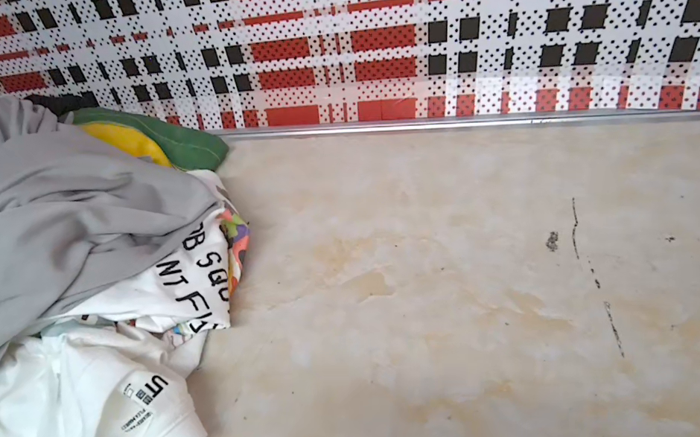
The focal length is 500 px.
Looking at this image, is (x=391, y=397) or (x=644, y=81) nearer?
(x=391, y=397)

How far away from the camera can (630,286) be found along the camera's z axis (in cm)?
37.5

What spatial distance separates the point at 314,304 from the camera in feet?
1.293

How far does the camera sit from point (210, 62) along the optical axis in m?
0.596

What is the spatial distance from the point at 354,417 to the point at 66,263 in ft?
0.719

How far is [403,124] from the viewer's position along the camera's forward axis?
1.935ft

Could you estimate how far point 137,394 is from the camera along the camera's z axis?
0.292 m

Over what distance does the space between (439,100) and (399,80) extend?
0.163 ft

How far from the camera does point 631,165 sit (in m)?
0.464

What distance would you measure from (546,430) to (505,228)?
16.6 centimetres

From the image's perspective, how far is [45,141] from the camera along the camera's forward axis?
15.25 inches

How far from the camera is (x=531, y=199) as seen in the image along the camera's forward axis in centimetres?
45.1

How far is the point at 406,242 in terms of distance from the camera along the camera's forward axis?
1.418 feet

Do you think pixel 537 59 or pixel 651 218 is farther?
pixel 537 59

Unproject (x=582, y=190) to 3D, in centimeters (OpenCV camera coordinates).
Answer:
(18.8, -1.9, 44.9)

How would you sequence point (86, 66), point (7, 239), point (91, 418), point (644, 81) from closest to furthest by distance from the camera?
point (91, 418) < point (7, 239) < point (644, 81) < point (86, 66)

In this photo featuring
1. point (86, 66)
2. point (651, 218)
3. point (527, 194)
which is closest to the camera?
point (651, 218)

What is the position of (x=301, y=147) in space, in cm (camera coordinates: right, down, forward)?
(-5.5, -6.9, 55.2)

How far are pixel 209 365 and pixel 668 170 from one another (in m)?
0.400

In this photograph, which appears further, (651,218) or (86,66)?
(86,66)

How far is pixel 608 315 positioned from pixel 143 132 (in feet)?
1.526

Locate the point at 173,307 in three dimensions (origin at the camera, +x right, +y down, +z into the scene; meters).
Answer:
(-0.129, 0.061, 0.346)

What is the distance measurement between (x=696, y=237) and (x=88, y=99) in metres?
0.667
